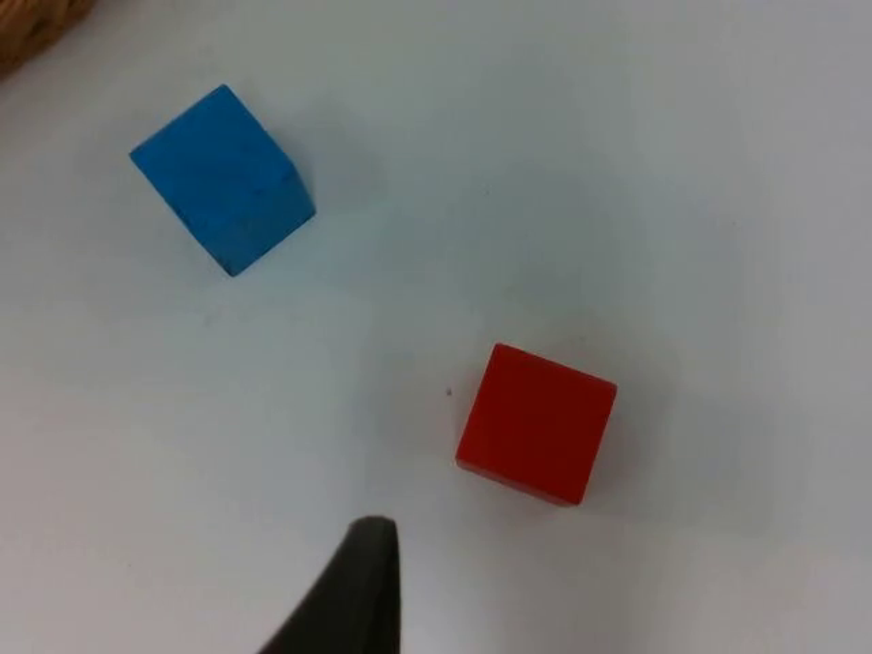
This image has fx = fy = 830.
<question>which way does the red cube at [537, 421] need to move to get to the blue cube at [215, 166]? left or right?</question>
<answer>left</answer>
<question>When the blue cube at [215, 166] is moved to the red cube at [537, 421], is the motion up or down in the image?</question>
<answer>down</answer>
<question>Is the 3 inches finger gap wide enough to fit the red cube at [537, 421]? Write 1 for yes and 0 for no.</question>
<answer>1</answer>
<question>Would the robot find the blue cube at [215, 166] too wide for its fingers, which open to 4.2 inches? Write 1 for yes and 0 for no.</question>
<answer>0</answer>
